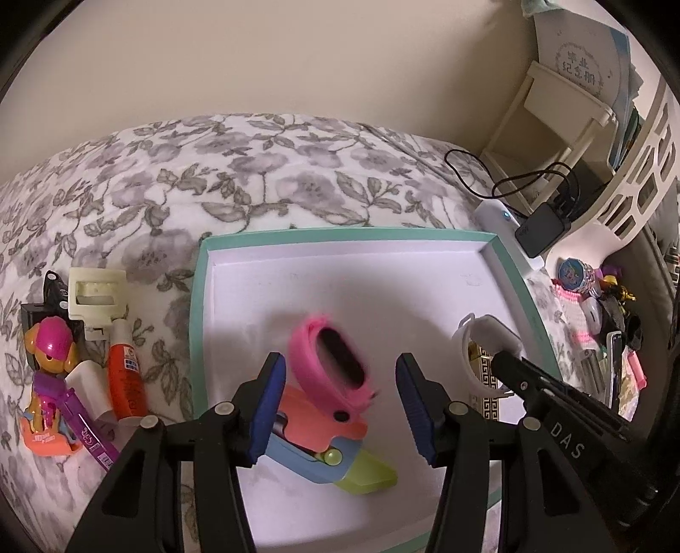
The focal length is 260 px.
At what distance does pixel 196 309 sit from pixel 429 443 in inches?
5.65

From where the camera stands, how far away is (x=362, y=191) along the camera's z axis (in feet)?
0.891

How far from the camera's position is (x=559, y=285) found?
0.303 metres

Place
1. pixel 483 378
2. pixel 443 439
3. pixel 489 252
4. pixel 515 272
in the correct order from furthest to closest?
1. pixel 489 252
2. pixel 515 272
3. pixel 483 378
4. pixel 443 439

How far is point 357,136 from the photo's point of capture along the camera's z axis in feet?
1.129

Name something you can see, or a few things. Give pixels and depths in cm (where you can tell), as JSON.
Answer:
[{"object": "pink watch", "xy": [330, 362]}, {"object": "toy", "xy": [327, 447], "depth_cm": 12.6}]

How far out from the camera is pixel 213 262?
183mm

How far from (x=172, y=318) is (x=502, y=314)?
0.973 ft

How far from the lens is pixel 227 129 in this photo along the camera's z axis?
29.6 centimetres

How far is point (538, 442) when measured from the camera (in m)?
0.052

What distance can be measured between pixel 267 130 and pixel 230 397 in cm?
33.7

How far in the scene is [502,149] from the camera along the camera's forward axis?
45.6 centimetres

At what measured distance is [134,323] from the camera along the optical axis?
0.151 m

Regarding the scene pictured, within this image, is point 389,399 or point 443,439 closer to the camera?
point 443,439

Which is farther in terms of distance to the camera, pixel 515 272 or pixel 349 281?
pixel 515 272

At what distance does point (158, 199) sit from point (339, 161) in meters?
0.216

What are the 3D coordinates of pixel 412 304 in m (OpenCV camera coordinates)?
(0.061, 0.010, 0.209)

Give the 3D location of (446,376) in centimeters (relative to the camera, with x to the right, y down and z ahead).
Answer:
(8.3, 6.5, 18.3)
